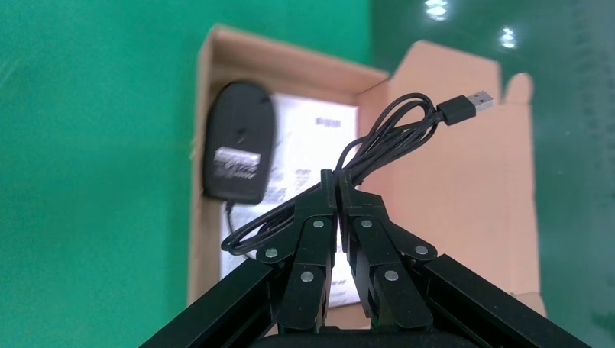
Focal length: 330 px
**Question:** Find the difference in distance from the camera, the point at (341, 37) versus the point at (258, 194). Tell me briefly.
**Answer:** It's 8.4 cm deeper.

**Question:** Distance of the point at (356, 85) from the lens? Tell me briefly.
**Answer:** The depth is 35.6 cm.

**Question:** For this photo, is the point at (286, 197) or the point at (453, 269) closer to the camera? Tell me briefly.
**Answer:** The point at (453, 269) sits closer.

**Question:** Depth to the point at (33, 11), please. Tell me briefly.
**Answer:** 24.4 cm from the camera.

